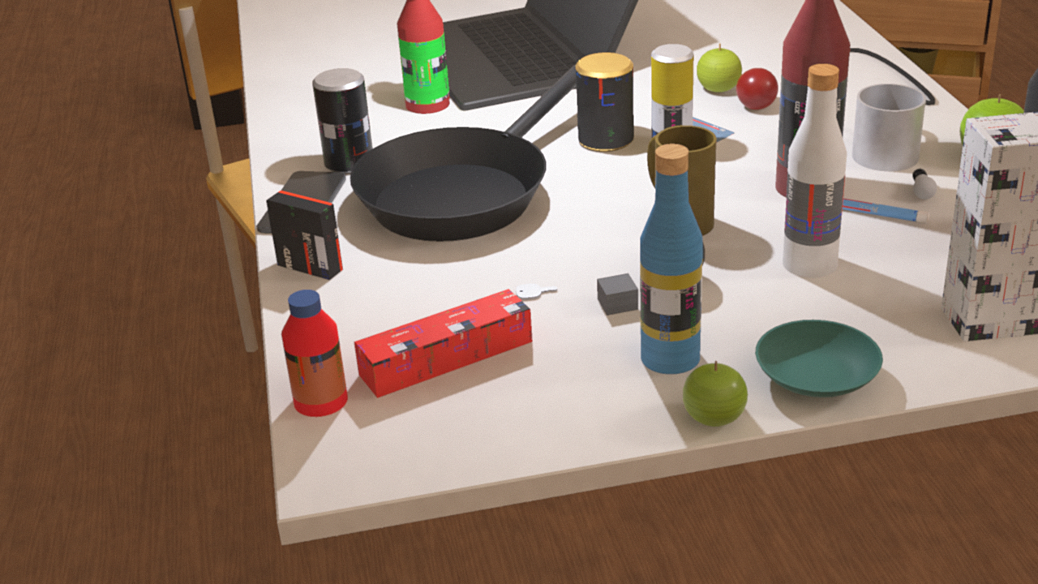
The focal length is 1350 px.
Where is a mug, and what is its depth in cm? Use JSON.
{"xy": [888, 129], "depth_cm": 163.7}
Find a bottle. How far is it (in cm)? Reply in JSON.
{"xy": [816, 182], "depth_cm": 140.8}
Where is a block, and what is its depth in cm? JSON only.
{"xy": [617, 294], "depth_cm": 141.9}
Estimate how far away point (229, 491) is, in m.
2.674
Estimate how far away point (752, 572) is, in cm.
241.0
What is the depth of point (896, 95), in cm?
169.3
